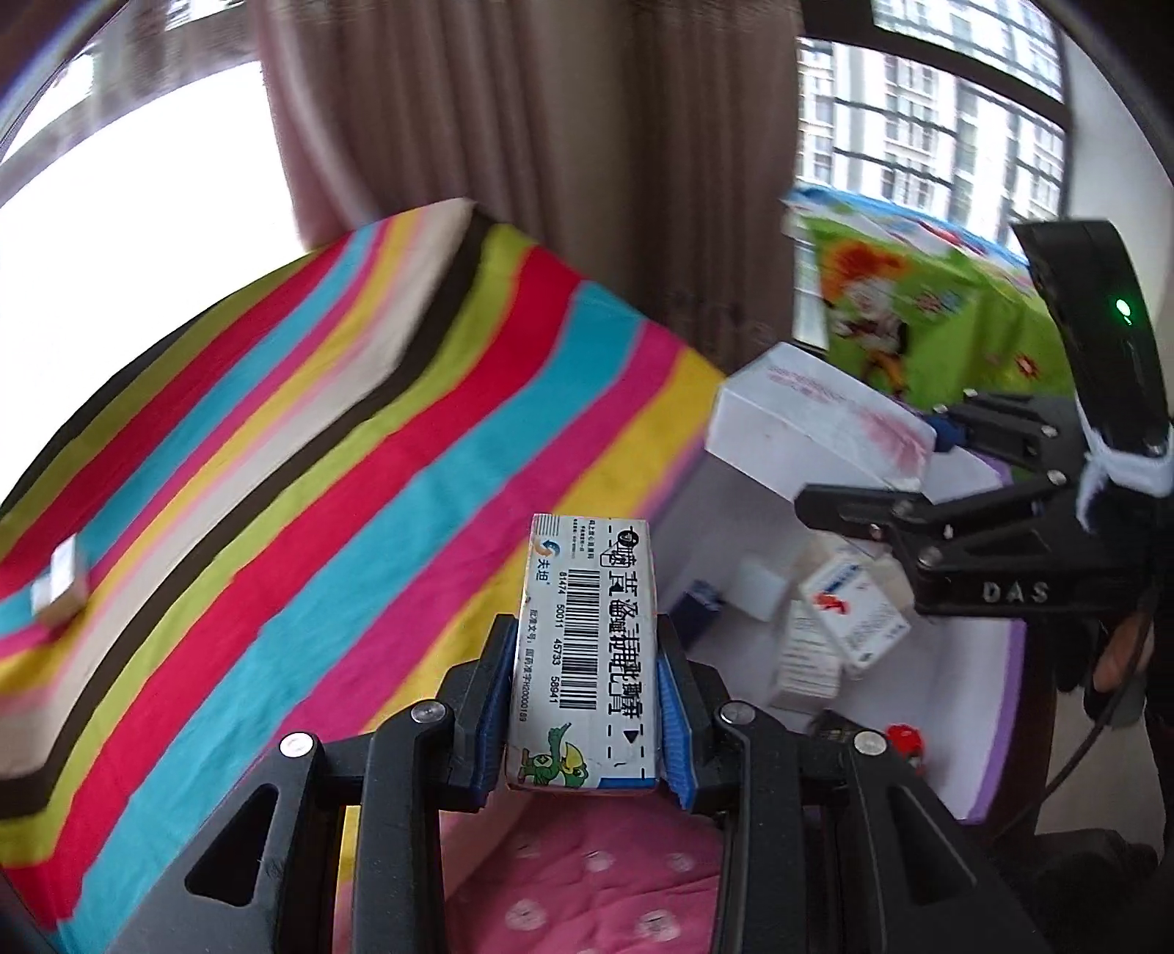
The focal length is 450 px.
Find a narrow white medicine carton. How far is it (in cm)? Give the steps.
Location: (584, 646)
Endpoints: (516, 650), (656, 660)
Span in pixels = √((656 - 516)² + (660 - 650)²) = 140 px
Real span ≈ 3.2 cm
Depth = focal length · real span / span in pixels = 450 · 3.2 / 140 = 10.3 cm
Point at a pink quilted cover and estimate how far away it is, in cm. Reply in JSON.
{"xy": [580, 881], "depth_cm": 16.9}
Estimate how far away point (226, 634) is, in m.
0.233
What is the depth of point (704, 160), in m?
0.642
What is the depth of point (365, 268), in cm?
47.5
